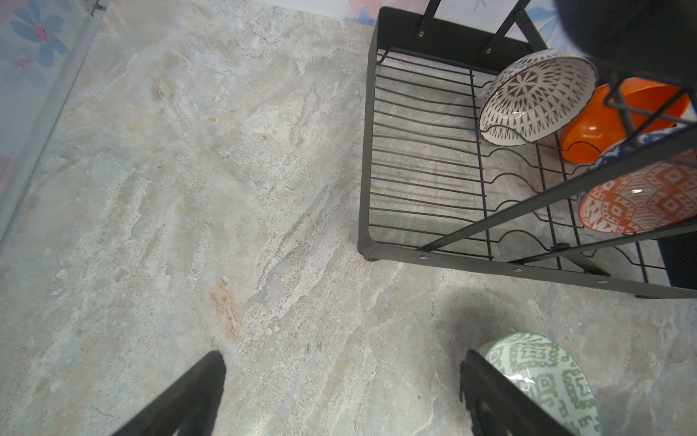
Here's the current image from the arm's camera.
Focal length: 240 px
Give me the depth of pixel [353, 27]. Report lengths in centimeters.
36.4 cm
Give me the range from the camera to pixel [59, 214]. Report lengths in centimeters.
23.4 cm
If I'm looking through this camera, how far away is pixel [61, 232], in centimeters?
23.0 cm
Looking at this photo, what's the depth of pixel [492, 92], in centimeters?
28.3 cm
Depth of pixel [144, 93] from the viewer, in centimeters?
28.2 cm
